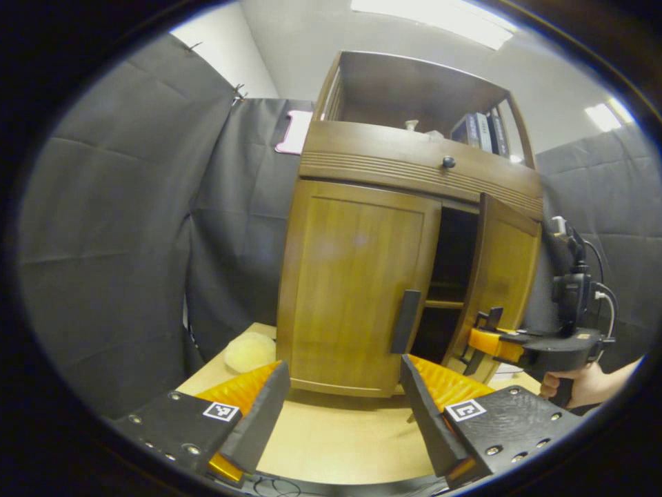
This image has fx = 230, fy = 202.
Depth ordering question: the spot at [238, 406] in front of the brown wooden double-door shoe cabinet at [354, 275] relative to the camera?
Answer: yes
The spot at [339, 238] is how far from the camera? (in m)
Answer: approx. 0.340 m
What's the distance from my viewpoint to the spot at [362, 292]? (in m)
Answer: approx. 0.340 m
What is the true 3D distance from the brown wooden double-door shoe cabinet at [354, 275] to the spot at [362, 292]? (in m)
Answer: approx. 0.033 m
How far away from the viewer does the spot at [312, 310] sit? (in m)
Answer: approx. 0.352 m
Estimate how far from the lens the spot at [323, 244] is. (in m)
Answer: approx. 0.343 m
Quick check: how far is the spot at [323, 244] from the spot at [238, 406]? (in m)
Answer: approx. 0.290 m
